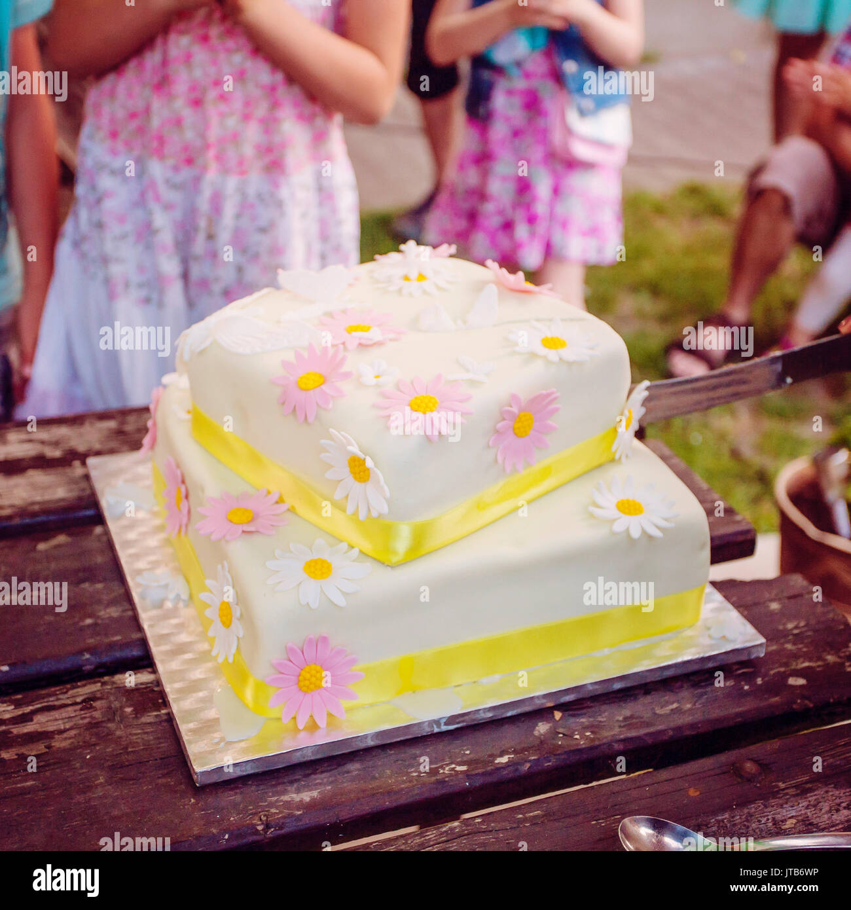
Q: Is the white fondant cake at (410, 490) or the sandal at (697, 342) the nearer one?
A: the white fondant cake
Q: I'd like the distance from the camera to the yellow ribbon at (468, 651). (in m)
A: 0.856 m
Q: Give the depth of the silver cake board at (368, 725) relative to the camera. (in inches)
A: 32.5 in
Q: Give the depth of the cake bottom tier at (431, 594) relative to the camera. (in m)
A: 0.831 m
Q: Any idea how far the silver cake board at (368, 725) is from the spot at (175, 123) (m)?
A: 0.572 m
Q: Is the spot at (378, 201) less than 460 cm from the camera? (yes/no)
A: yes
